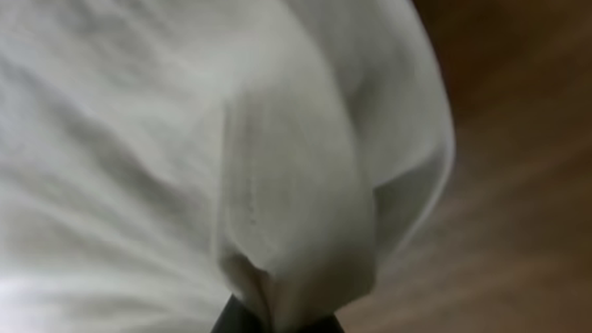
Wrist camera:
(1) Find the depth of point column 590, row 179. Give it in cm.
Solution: 8.1 centimetres.
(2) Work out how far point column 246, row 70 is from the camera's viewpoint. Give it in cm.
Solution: 8.6 centimetres.
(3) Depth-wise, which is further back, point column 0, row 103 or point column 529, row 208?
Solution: Point column 0, row 103.
